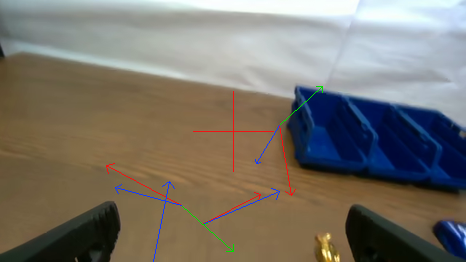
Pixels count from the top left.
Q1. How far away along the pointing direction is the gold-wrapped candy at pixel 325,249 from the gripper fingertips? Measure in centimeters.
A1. About 10.8 centimetres.

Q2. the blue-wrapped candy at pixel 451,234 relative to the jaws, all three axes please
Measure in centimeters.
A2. 26.6 centimetres to the right, then 16.9 centimetres down, then 14.9 centimetres forward.

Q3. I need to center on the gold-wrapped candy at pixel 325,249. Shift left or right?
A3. Right.

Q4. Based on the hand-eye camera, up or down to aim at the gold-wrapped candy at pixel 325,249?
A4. Down.

